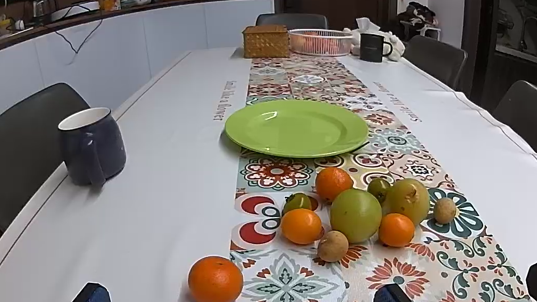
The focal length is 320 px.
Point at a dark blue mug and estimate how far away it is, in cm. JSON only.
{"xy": [91, 147], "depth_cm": 34.9}
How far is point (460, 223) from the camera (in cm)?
29.2
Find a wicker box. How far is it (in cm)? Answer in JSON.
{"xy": [266, 42], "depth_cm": 98.3}
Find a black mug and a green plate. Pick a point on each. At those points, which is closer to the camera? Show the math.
Black mug: pixel (373, 46), depth ≈ 93.5 cm
Green plate: pixel (295, 127), depth ≈ 49.5 cm
Compare the depths: 49.5 < 93.5
Closer to the camera: green plate
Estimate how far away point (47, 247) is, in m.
0.302
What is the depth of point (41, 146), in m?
0.479
